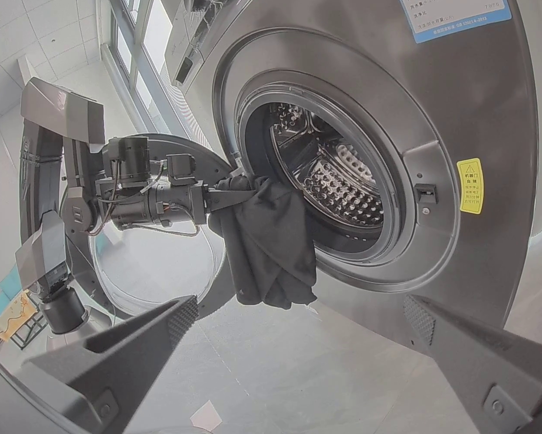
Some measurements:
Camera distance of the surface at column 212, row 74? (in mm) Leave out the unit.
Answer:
322
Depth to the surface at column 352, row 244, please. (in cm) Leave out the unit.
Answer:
40.1
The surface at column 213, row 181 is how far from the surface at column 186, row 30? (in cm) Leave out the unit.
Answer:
29.0
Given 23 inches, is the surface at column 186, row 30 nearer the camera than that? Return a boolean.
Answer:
true
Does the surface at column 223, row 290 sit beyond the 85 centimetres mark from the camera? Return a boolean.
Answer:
false
